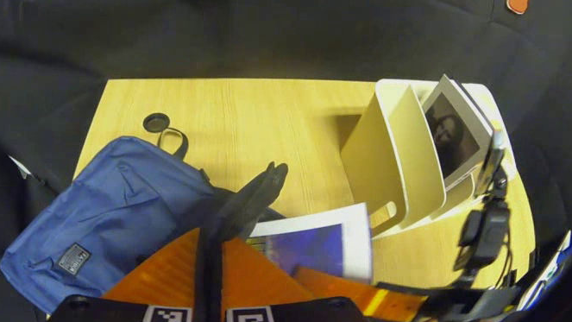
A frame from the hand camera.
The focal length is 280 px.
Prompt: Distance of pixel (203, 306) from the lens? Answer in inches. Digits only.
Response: 3.2

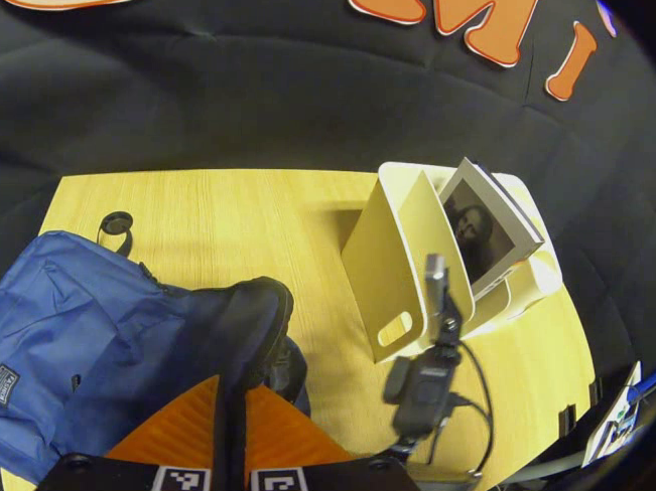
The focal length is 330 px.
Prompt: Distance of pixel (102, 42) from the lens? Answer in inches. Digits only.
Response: 10.0

